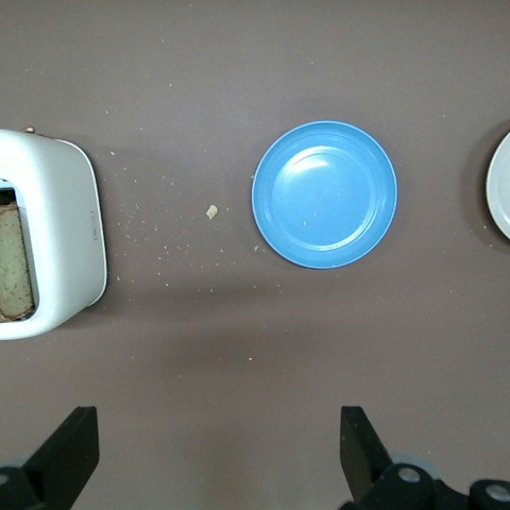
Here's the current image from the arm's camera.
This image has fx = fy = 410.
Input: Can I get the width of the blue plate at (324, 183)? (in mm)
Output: Somewhere near 198 mm.
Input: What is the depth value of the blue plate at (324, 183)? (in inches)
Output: About 22 in from the camera.
